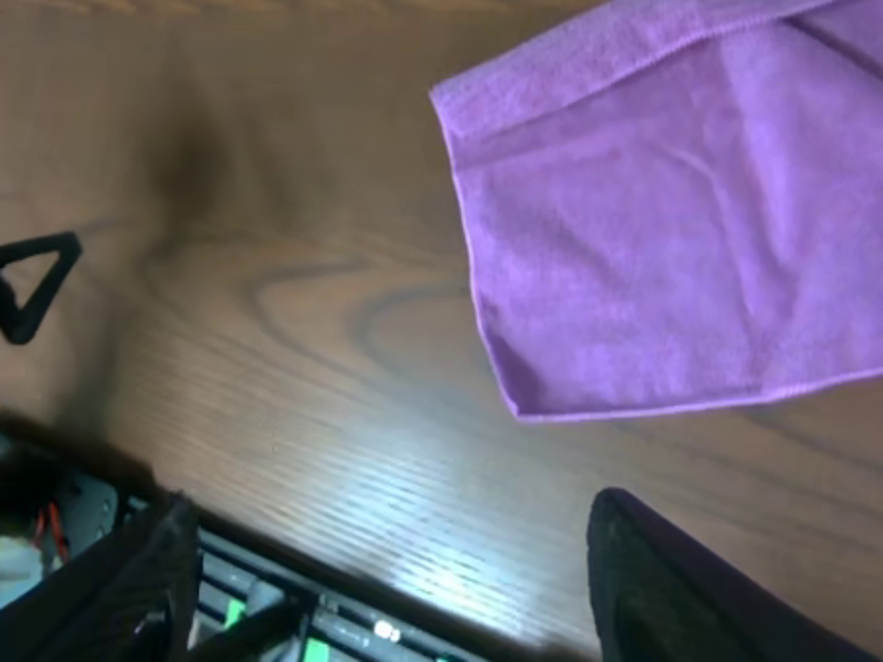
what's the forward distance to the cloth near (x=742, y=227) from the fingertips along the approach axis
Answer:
25.9cm in the pointing direction.
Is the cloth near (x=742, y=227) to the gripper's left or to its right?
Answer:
Right, judging by the image.
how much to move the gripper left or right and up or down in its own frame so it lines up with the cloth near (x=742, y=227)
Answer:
Shift 19.1cm right and 3.4cm down.
